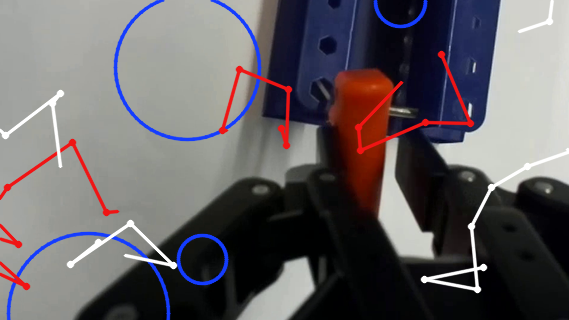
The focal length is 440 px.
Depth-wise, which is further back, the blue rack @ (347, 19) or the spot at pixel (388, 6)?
spot at pixel (388, 6)
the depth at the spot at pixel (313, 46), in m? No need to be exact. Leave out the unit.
0.22
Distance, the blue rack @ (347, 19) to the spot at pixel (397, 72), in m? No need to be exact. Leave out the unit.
0.06
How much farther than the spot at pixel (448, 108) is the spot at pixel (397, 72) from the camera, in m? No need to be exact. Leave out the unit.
0.04
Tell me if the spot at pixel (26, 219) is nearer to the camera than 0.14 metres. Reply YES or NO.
NO
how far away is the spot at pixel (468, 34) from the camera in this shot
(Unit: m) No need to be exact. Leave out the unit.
0.23
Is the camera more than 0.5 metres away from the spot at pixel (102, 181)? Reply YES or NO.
NO
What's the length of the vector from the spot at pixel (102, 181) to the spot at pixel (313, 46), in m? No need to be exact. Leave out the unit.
0.14
